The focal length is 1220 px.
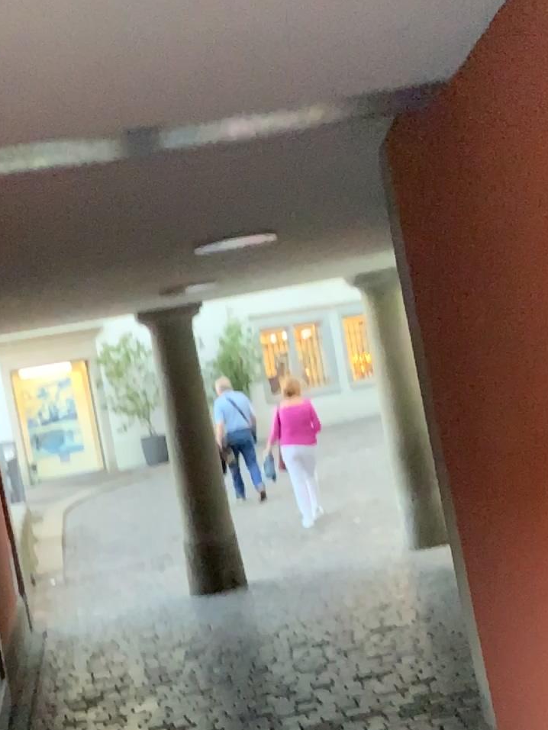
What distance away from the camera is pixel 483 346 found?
2.67 m

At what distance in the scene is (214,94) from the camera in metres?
2.46

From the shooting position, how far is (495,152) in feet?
7.55

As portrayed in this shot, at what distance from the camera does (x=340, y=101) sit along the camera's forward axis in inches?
109

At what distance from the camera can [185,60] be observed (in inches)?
83.3

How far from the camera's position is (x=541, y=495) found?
2.40 m

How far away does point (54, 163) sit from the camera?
311 cm

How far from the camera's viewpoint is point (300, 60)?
89.9 inches
